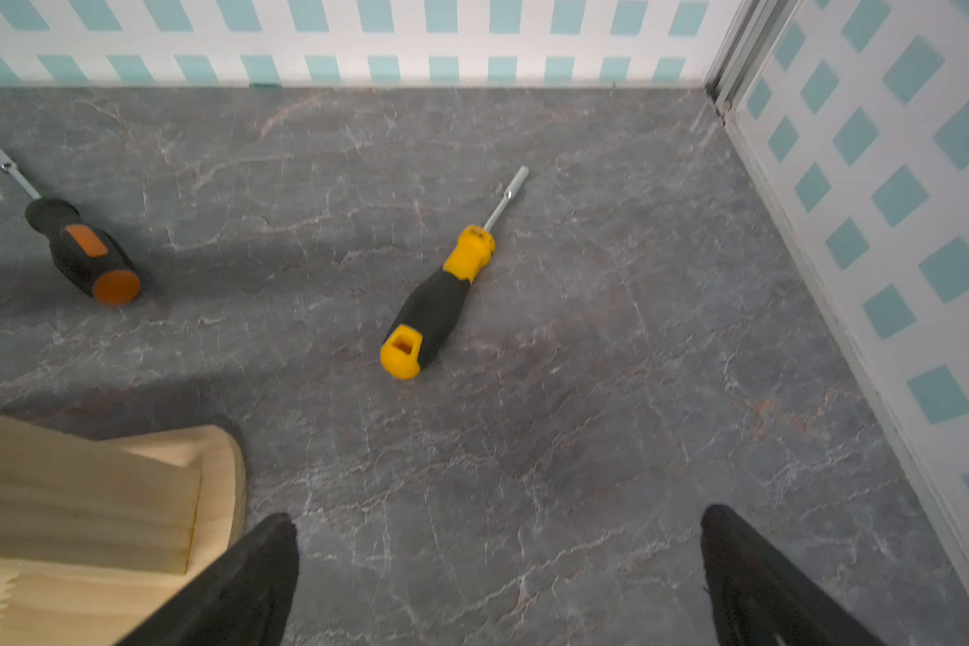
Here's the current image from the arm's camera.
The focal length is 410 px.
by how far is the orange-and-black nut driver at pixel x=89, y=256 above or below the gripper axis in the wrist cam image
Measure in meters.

About 0.004 m up.

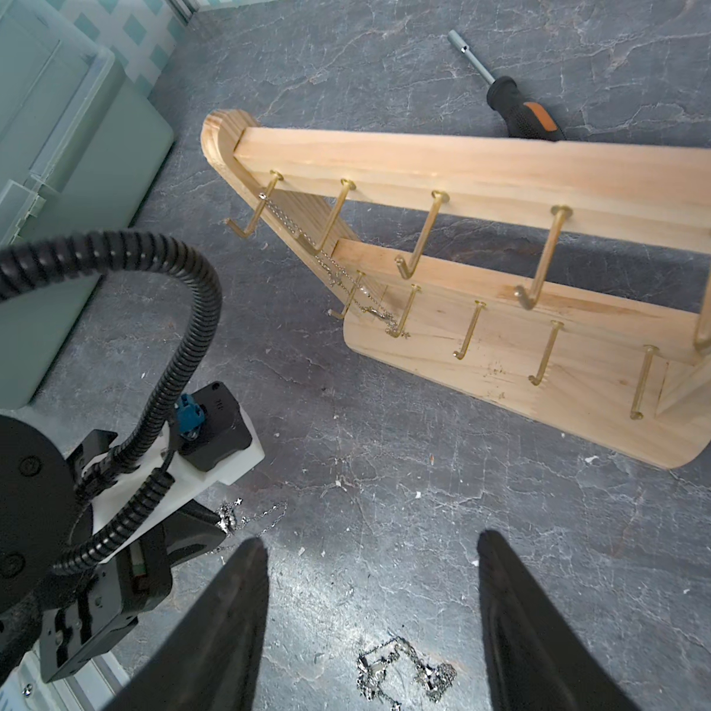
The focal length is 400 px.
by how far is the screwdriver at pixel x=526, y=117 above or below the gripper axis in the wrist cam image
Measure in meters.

About 0.097 m up.

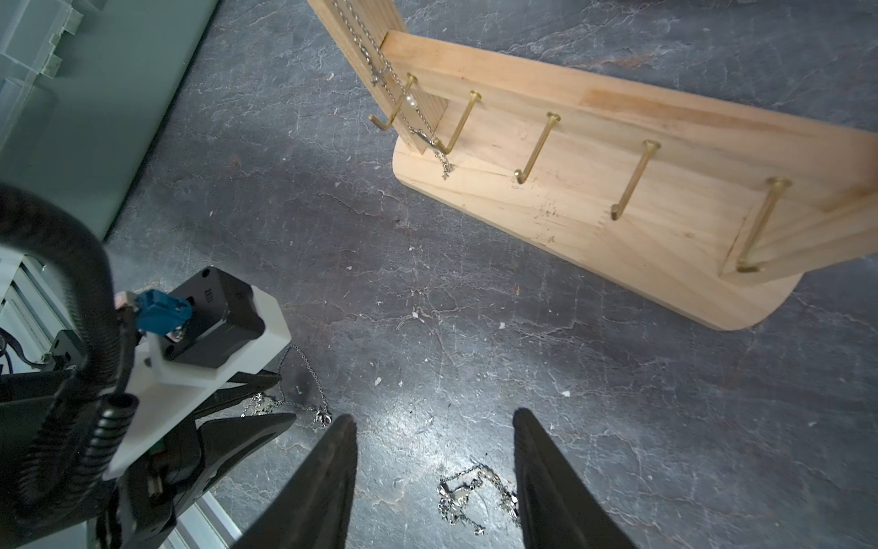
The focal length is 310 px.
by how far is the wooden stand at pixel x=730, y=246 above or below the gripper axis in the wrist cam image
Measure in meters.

About 0.021 m up.

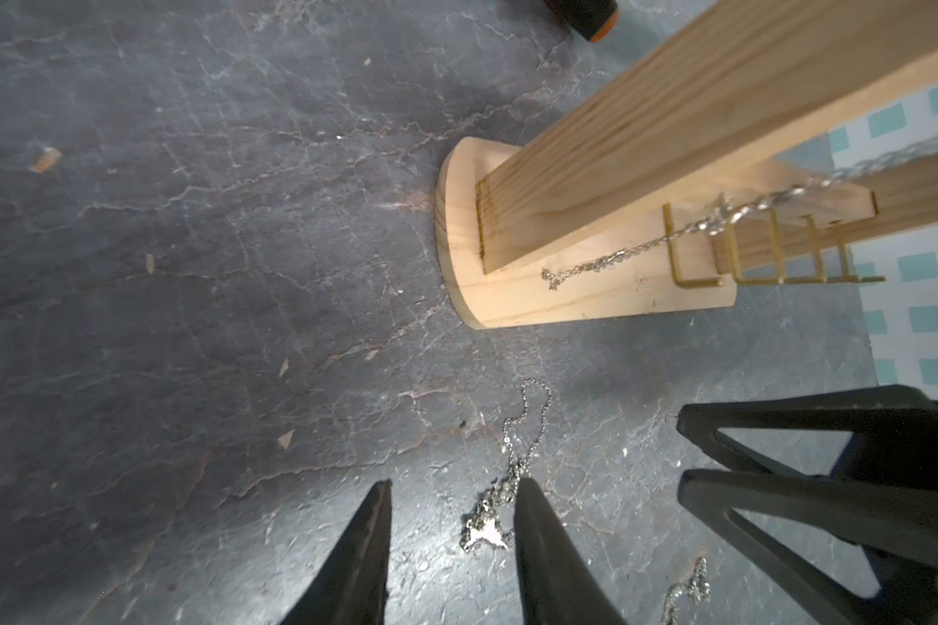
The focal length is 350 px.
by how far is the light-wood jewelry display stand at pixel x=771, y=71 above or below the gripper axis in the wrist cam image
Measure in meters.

About 0.097 m up.

